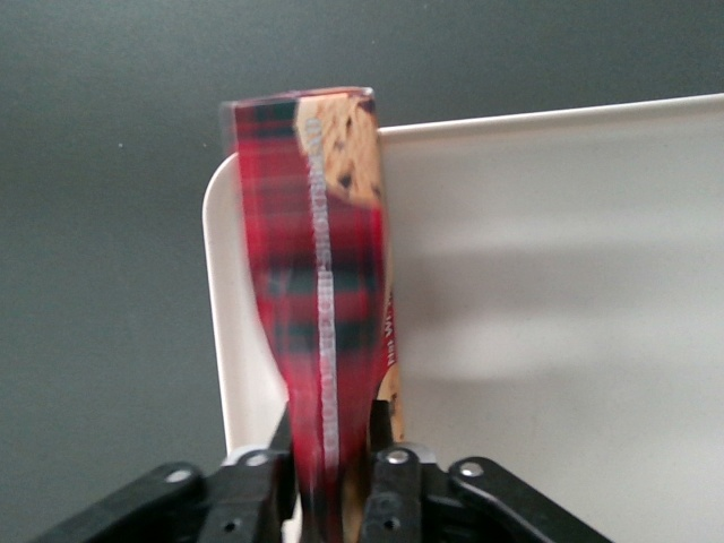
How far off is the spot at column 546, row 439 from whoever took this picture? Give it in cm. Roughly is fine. 21
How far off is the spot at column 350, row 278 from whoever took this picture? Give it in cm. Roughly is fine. 11
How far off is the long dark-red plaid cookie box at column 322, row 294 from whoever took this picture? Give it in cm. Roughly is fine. 11
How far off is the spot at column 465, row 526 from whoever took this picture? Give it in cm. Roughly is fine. 10
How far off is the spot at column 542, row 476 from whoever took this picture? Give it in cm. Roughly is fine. 21
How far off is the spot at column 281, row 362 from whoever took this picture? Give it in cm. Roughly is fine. 12
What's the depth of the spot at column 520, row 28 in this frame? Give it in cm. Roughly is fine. 20
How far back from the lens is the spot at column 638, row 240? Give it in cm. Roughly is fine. 20
